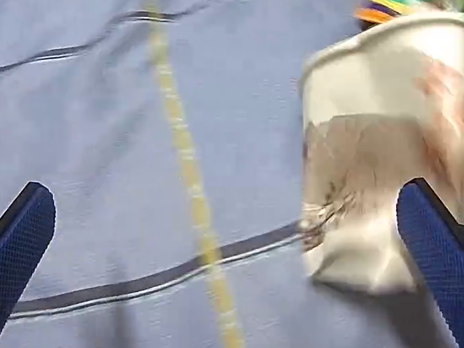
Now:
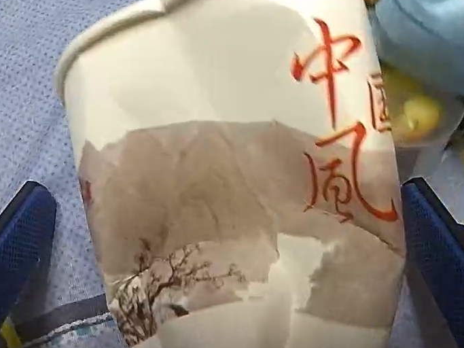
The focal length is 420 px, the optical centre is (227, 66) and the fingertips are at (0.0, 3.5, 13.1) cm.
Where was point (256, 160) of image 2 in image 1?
[399, 140]
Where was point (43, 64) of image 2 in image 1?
[233, 89]
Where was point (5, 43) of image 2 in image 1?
[204, 76]
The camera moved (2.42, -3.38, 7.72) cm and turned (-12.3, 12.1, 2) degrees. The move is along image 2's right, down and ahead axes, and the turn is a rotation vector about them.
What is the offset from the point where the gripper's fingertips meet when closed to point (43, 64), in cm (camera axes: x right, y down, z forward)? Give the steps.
Same point in image 1: (233, 89)
Lens distortion: too large to triangulate
Depth ≈ 13.7 cm
Right of the camera ≈ -6.4 cm
Down from the camera ≈ -0.1 cm
Offset = (right, down, depth) − fingertips = (-6.4, -0.1, 13.7) − (0.0, 3.5, 13.1) = (-6.4, -3.6, 0.6) cm
Between the fingers? no
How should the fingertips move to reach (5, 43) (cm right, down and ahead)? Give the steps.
Same point in image 1: (204, 76)
Lens distortion: too large to triangulate
Depth ≈ 14.1 cm
Right of the camera ≈ -8.3 cm
Down from the camera ≈ -0.9 cm
Offset = (right, down, depth) − fingertips = (-8.3, -0.9, 14.1) − (0.0, 3.5, 13.1) = (-8.3, -4.4, 1.0) cm
Between the fingers? no
